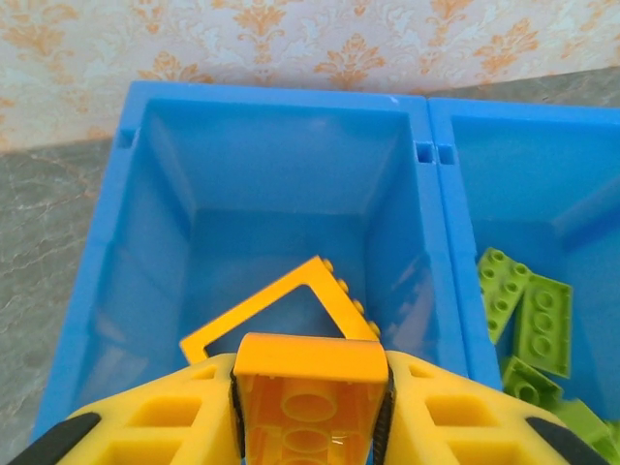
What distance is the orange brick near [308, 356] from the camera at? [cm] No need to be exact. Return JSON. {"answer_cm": 7}
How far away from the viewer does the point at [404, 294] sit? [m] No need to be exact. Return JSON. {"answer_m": 0.19}
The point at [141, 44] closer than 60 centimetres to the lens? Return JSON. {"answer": true}
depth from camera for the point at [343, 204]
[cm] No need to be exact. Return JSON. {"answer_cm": 27}
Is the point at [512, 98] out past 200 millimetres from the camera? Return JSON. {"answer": true}
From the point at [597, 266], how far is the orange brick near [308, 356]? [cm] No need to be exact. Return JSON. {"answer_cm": 27}
